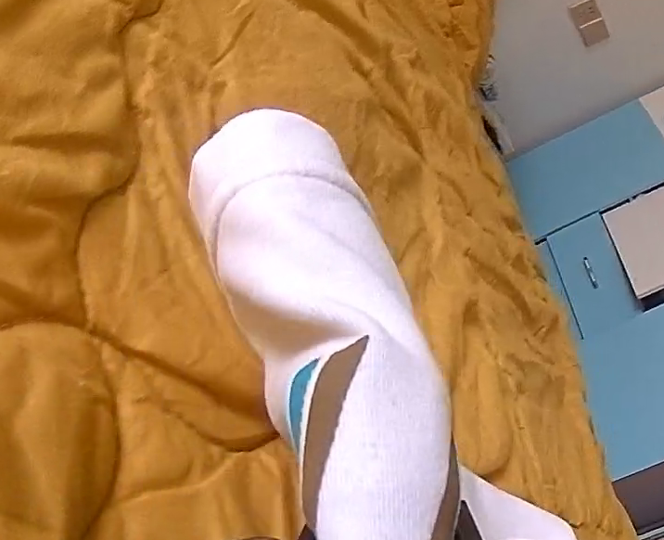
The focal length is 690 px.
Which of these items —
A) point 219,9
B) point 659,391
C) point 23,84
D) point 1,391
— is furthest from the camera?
point 659,391

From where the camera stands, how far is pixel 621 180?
1.984 m

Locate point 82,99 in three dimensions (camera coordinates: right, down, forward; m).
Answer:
(-0.090, -0.062, 0.233)

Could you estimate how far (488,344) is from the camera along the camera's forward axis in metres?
0.506

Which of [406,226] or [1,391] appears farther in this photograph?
[406,226]

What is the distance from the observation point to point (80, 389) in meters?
0.177

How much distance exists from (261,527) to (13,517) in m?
0.100

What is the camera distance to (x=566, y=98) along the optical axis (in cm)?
217.0

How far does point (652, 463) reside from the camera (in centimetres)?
150.4

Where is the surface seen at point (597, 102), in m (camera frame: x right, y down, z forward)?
(0.880, -0.583, 2.173)

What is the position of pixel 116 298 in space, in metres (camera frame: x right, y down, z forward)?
(-0.068, 0.008, 0.212)

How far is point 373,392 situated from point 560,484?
1.492ft

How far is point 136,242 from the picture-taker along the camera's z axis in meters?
0.235

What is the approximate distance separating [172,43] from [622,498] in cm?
169.7

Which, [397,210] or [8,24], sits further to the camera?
[397,210]

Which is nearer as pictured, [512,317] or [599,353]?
[512,317]

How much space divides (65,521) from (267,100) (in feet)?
0.856

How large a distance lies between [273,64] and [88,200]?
20.0cm

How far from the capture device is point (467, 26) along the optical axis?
4.508ft

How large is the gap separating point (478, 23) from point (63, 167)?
1362mm

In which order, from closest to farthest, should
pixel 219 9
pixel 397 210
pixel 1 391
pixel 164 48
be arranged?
1. pixel 1 391
2. pixel 164 48
3. pixel 219 9
4. pixel 397 210

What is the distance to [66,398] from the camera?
0.170 metres

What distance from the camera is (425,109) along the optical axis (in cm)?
74.2
